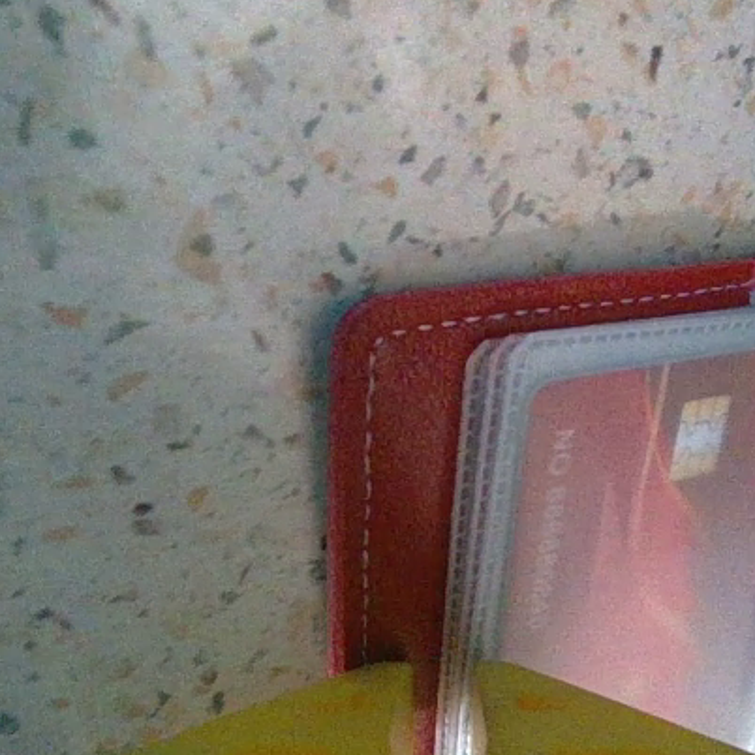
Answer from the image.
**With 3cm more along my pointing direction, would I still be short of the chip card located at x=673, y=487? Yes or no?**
No.

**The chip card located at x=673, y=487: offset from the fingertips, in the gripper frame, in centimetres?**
Right by 3.1cm; up by 2.1cm; forward by 1.7cm.

